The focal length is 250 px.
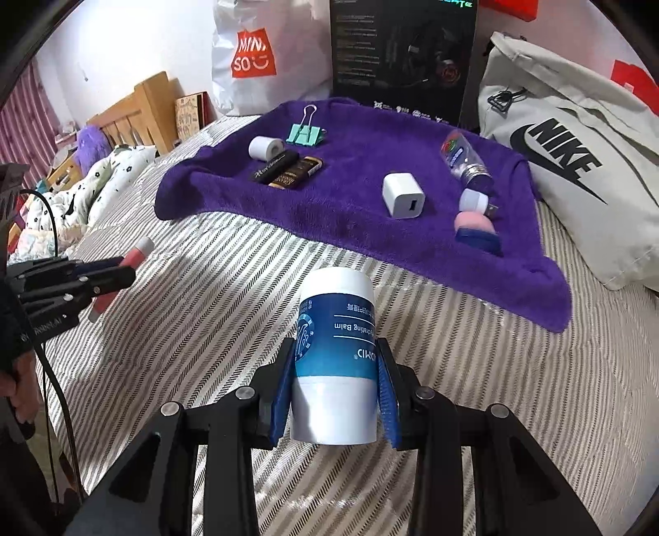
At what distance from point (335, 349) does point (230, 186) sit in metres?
0.17

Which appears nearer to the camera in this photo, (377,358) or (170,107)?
(377,358)

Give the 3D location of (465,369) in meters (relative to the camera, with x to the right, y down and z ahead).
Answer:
(0.081, 0.055, 0.136)

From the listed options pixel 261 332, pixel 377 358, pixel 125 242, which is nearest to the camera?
pixel 377 358

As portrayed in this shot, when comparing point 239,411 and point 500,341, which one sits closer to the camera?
point 239,411

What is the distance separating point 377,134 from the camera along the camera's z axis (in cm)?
28.0

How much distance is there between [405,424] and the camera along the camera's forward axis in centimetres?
6.6

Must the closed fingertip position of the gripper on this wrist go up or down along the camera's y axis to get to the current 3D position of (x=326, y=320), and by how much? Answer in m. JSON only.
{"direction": "up", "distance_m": 0.021}

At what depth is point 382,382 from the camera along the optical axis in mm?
92

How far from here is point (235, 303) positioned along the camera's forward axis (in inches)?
6.62

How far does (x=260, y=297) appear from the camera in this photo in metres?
0.17

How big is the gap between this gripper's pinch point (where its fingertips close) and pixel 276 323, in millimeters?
49

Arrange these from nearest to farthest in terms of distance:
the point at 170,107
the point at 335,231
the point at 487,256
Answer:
the point at 487,256, the point at 335,231, the point at 170,107

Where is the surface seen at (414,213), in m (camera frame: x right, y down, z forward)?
(0.065, -0.055, 0.196)

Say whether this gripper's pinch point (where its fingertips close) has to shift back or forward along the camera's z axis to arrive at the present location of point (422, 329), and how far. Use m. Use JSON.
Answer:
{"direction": "forward", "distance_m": 0.023}

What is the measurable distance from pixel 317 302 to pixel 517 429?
9.0 centimetres

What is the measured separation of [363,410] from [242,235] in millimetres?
172

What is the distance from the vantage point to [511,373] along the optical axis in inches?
5.11

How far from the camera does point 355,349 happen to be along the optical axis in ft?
0.31

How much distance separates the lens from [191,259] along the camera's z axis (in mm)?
194

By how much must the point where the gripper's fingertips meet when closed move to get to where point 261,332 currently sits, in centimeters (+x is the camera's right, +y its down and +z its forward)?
(-4.8, -0.3, 2.7)

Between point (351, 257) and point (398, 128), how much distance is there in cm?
20.3

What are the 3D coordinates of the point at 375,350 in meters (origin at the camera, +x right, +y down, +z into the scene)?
(0.017, 0.029, 0.102)

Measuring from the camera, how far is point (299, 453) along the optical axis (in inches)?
4.49

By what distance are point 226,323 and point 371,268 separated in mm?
108

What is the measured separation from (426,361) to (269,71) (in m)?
0.41

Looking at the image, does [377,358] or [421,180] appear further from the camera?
[421,180]
